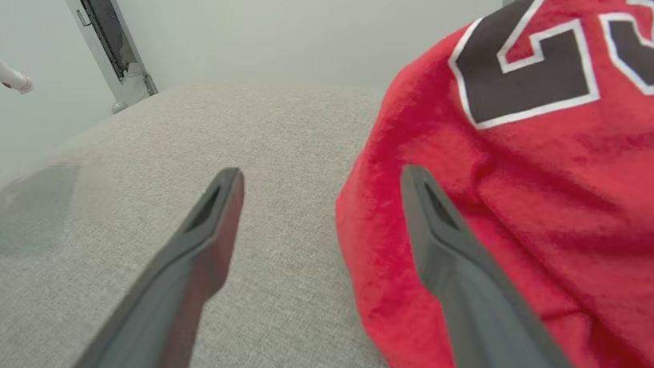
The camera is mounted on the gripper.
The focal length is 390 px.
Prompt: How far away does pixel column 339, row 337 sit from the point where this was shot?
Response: 7.6 inches

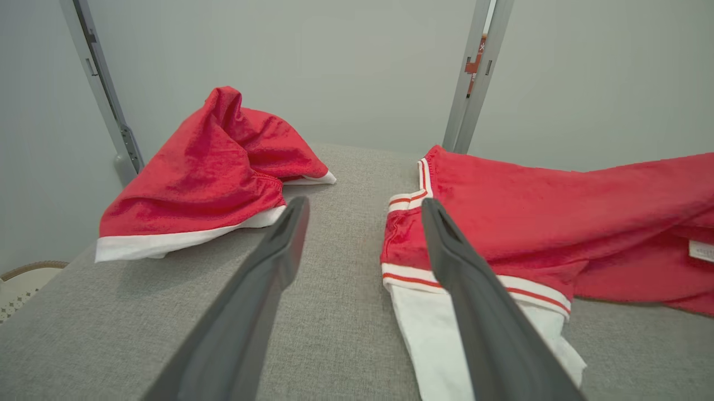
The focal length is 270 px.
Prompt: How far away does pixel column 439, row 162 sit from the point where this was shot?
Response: 14.4 inches

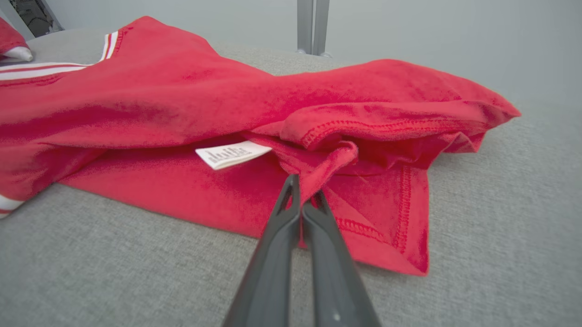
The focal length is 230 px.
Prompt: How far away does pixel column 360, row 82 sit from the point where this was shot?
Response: 5.6 inches

